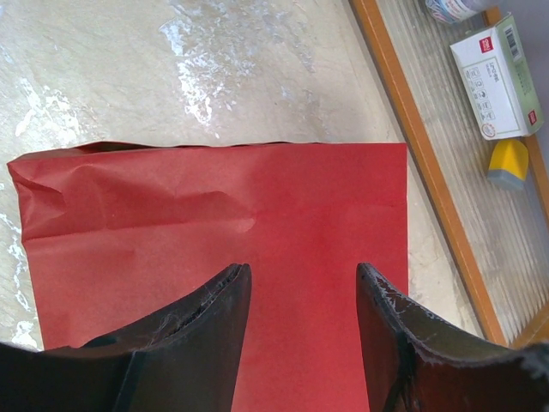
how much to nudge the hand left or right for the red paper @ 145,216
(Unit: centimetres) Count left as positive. 8.5
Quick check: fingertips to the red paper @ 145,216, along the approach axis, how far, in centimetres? 4.5
